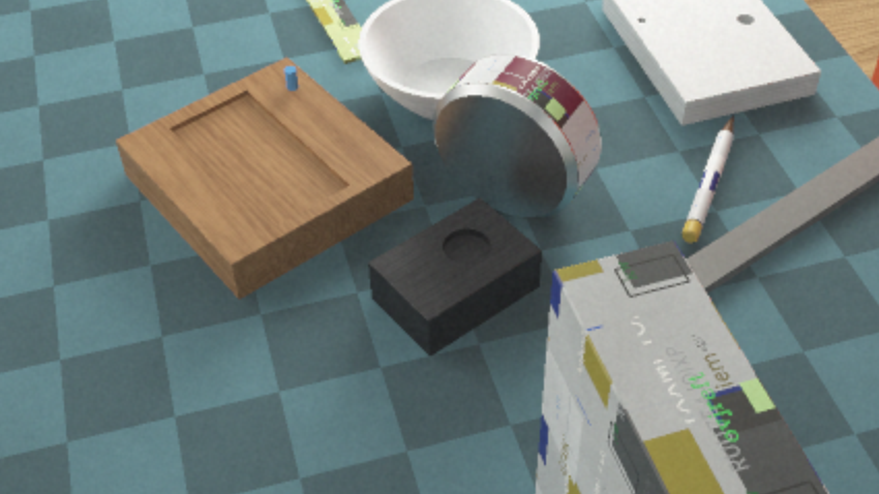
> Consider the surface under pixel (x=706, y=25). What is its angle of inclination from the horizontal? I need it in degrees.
0
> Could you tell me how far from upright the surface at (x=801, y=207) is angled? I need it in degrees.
89
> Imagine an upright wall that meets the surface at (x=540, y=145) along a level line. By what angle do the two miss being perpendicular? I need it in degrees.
89
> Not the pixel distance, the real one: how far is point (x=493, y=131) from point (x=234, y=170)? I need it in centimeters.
14
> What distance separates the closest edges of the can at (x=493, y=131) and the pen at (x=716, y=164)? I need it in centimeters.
6
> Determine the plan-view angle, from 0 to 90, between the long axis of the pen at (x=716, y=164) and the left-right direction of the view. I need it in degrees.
68
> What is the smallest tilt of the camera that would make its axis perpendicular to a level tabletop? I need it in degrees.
43
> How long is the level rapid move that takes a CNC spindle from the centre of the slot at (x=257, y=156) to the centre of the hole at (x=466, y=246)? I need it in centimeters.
13
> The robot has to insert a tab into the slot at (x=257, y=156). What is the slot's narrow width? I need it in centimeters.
5
